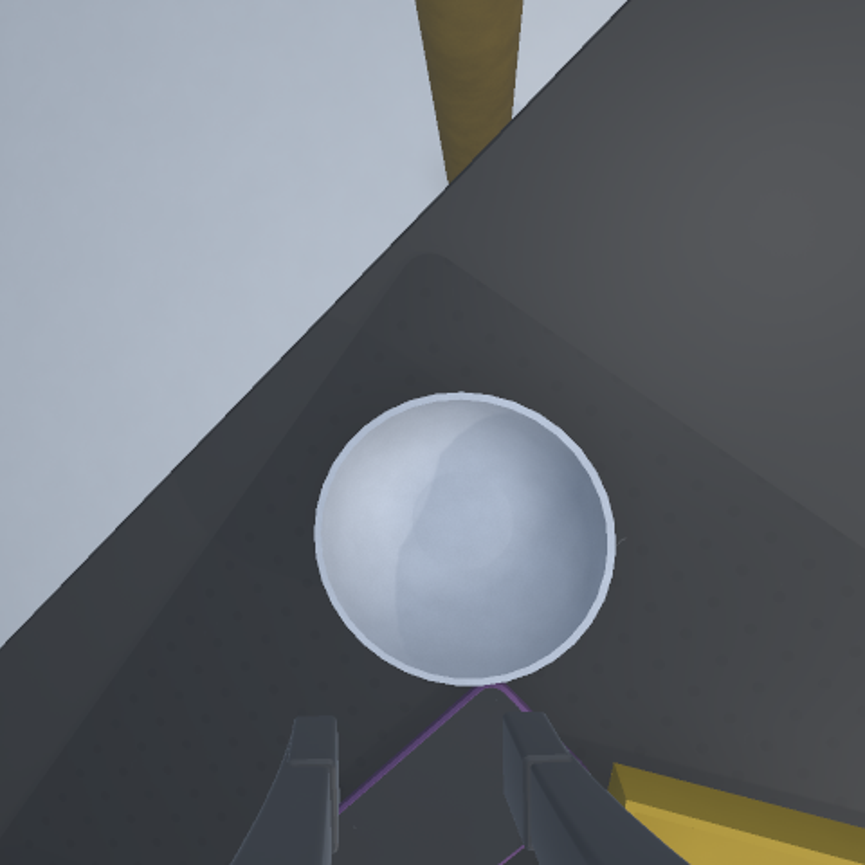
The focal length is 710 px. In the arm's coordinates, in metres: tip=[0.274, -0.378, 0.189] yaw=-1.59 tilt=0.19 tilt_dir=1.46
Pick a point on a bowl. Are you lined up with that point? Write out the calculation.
Bowl: pixel (465, 539)
Going straight down, the gripper lands at: (462, 515)
Error right in the image ≈ 0.001 m
Error up in the image ≈ -0.012 m
Image right, in the arm's axes = (cos(yaw), sin(yaw)) = (cos(-1.59), sin(-1.59)) = (-0.019, -1.000)
Image up, in the arm's axes = (-sin(yaw), cos(yaw)) = (1.000, -0.019)
Move = error right × image right + error up × image up = 0.001 × (-0.019, -1.000) + (-0.012) × (1.000, -0.019) = (-0.012, -0.001) m
Goal = tip + move = (0.274, -0.378) + (-0.012, -0.001) = (0.262, -0.379) m
Distance to move = √((-0.012)² + (-0.001)²) = 0.012 m
Lined up (within 0.02 m)? 0.012 < 0.02, so yes
